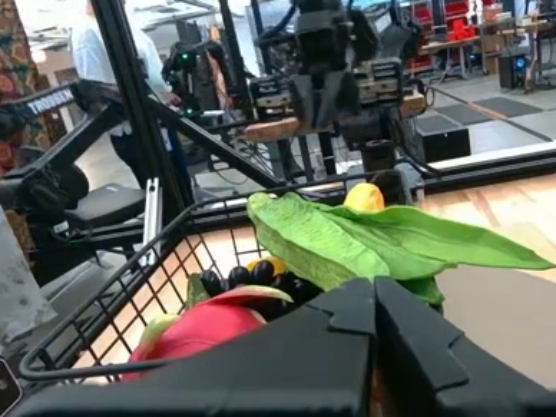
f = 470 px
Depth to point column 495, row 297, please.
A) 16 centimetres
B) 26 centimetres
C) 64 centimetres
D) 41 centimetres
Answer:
D) 41 centimetres
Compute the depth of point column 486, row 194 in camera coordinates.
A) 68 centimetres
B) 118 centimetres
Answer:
A) 68 centimetres
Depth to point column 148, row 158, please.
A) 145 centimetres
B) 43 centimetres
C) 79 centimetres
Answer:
C) 79 centimetres
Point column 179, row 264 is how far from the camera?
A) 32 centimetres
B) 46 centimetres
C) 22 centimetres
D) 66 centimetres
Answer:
D) 66 centimetres
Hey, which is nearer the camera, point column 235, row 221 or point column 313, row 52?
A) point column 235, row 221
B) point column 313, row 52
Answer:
B) point column 313, row 52
